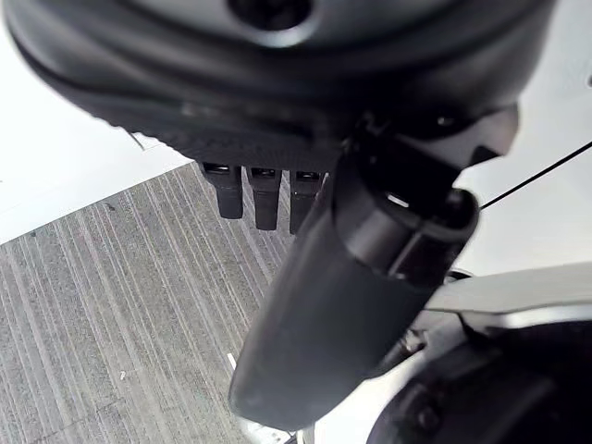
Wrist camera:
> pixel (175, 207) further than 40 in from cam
No.
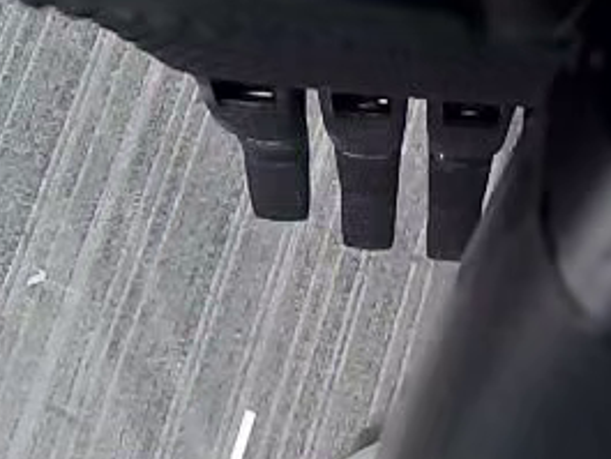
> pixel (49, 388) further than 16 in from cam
Yes.
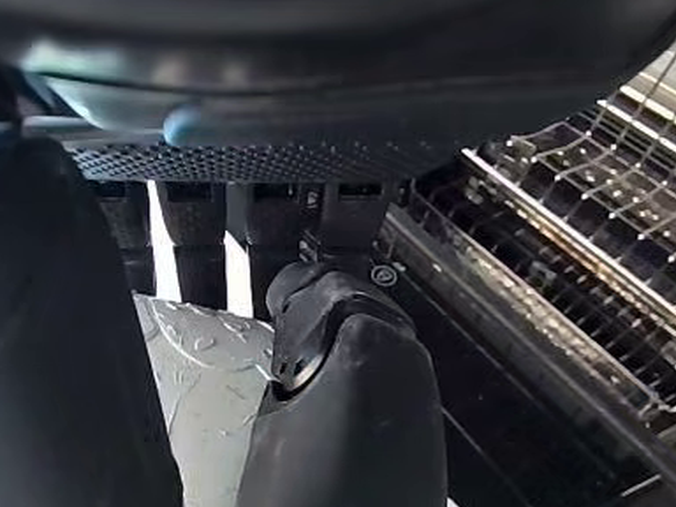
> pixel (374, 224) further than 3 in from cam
Yes.
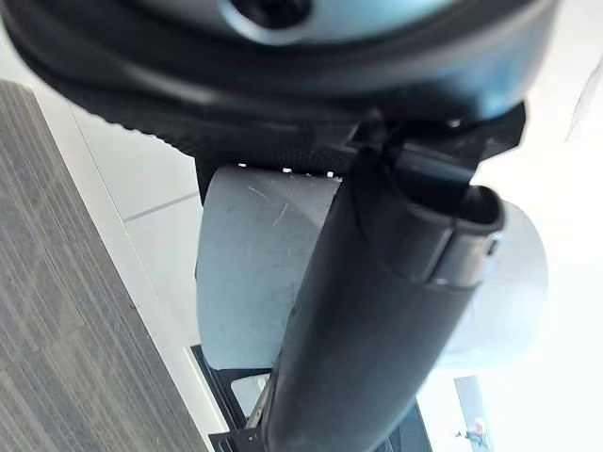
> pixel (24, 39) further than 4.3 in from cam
No.
